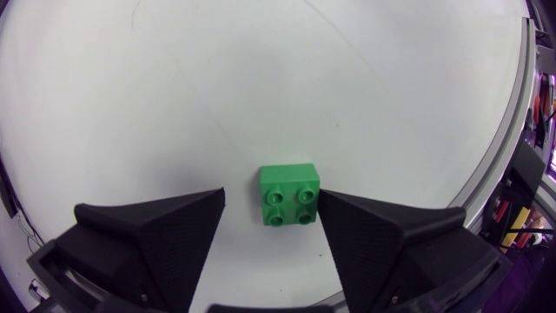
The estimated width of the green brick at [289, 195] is 3.0cm.
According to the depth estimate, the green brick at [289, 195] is 9.8cm from the camera.
